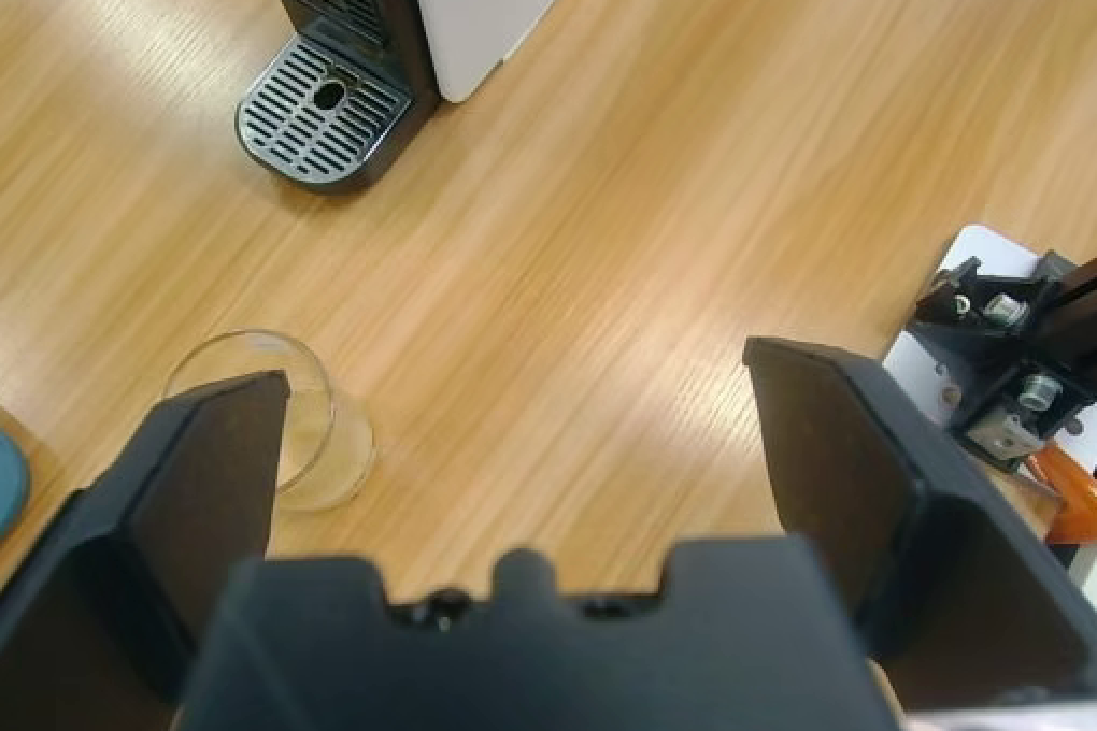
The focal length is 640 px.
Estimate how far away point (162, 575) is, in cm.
8.0
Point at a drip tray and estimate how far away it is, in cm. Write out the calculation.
Position in the image: (315, 117)
Opposite edges: (285, 175), (347, 63)
Size in the image = sqrt((347 - 285)^2 + (175 - 63)^2) = 128 px
True size ≈ 7.4 cm
Depth = focal length * true size / size in the image = 640 * 7.4 / 128 = 37.0 cm
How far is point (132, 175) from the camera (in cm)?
37.6
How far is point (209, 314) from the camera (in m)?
0.35
